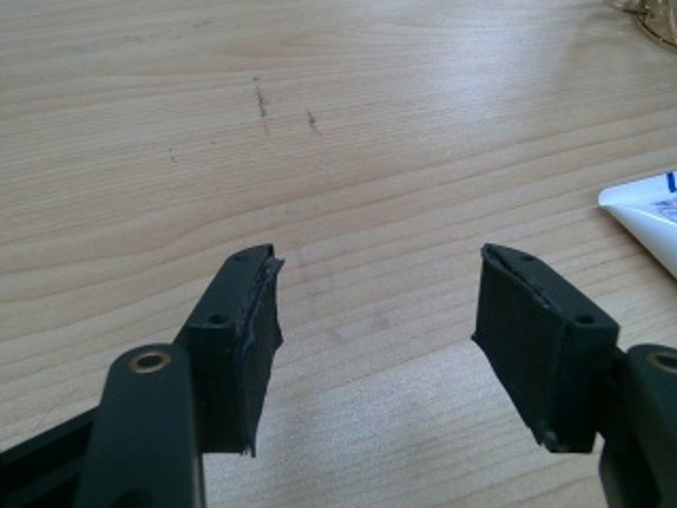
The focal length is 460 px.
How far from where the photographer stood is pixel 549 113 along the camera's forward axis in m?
0.21

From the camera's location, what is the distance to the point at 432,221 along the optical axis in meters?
0.18

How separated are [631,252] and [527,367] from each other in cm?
11.7

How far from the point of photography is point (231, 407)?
0.242 feet

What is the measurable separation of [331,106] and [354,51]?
0.04m

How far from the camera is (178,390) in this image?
0.204 ft

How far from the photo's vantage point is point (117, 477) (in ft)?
0.16

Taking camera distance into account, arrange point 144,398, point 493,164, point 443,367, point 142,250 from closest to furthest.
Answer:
point 144,398
point 443,367
point 142,250
point 493,164

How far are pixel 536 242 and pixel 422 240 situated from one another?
43mm

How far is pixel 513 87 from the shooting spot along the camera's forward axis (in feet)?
0.73

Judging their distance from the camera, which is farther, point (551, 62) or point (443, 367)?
point (551, 62)

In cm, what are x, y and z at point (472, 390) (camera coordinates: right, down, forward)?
(4.2, 4.3, 14.4)

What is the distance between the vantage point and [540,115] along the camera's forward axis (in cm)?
21.1

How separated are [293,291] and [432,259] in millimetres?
52

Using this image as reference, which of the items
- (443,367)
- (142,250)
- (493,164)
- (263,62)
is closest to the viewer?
(443,367)

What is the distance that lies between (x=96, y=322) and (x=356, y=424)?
0.10m

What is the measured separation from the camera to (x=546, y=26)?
24.9cm

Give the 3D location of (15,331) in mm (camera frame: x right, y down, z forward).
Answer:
(-111, 27, 155)

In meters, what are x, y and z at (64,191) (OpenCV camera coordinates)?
(-0.114, -0.026, 0.188)

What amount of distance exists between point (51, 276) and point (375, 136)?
14.1 centimetres

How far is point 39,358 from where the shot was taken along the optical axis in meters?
0.15

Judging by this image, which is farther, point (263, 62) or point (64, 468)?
point (263, 62)

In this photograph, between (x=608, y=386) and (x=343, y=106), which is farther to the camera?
(x=343, y=106)
